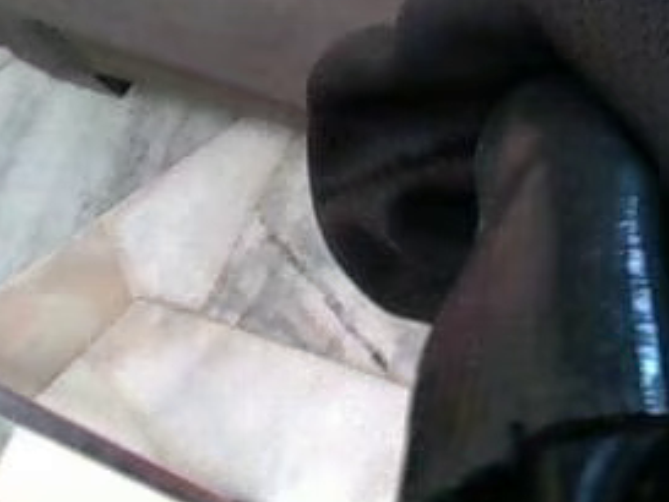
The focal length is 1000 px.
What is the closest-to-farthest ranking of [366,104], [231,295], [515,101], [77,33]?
[515,101], [366,104], [77,33], [231,295]

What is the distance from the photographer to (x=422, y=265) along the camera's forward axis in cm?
12.0

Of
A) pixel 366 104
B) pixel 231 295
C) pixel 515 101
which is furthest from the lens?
pixel 231 295

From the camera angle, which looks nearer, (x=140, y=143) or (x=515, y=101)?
(x=515, y=101)

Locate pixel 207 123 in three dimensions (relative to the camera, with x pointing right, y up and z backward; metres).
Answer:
(-0.139, 0.144, -1.140)

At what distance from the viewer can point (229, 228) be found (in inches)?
42.19

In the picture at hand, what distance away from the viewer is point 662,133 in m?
0.068

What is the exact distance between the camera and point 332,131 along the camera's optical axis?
4.57 inches

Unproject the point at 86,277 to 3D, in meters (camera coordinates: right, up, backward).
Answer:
(-0.255, -0.026, -1.108)

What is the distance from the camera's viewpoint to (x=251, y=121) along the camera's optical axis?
3.675 ft

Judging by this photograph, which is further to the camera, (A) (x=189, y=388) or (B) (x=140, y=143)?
(B) (x=140, y=143)

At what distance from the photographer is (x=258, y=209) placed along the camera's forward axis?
106.9 centimetres

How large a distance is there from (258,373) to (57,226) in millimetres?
313

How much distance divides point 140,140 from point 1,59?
0.257 meters

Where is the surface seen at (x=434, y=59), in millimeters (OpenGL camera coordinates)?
(10, 18, -94)

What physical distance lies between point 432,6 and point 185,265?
0.994 meters

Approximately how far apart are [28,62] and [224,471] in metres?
0.551

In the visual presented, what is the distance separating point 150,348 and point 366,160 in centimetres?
95.6

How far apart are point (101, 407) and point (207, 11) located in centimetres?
46.6

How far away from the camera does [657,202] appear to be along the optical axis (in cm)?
6.5

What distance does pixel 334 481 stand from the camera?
92.1 cm

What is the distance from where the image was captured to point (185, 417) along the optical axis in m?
1.001

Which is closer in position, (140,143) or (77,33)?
(77,33)
